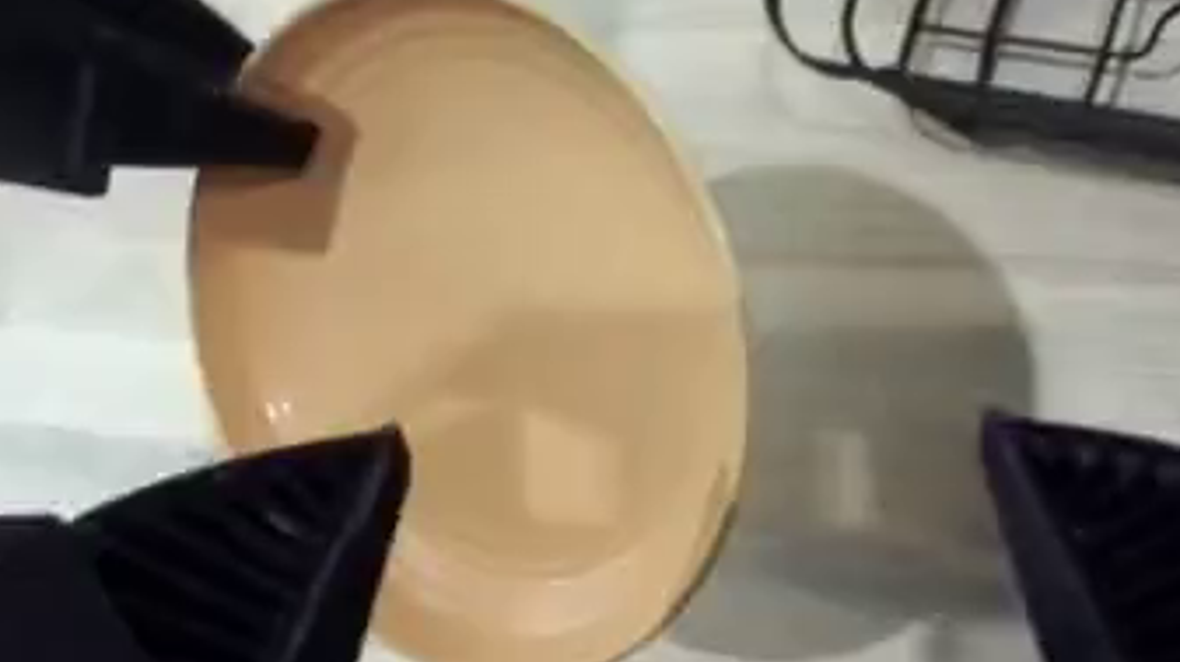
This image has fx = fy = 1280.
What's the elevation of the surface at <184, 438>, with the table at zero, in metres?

0.000

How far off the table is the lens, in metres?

0.425

